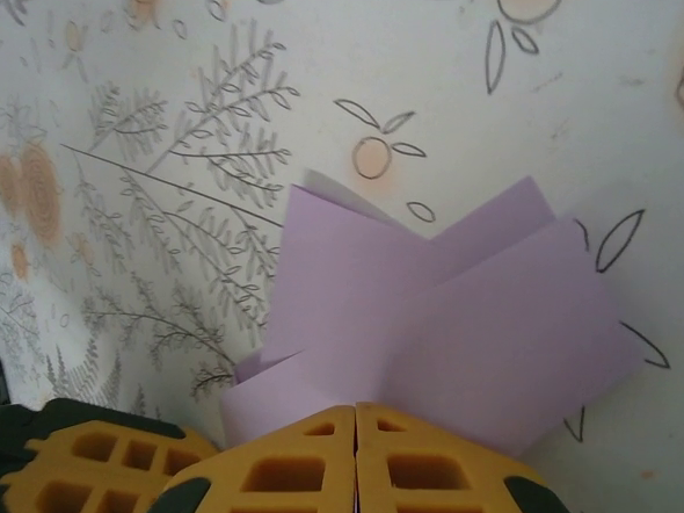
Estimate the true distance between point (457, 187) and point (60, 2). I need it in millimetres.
roughly 161 mm
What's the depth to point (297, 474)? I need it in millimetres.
roughly 73 mm
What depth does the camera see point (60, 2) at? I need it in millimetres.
roughly 159 mm
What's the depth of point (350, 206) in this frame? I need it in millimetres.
roughly 93 mm
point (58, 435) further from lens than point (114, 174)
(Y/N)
N
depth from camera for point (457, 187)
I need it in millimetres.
roughly 77 mm
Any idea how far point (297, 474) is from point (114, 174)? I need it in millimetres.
roughly 125 mm
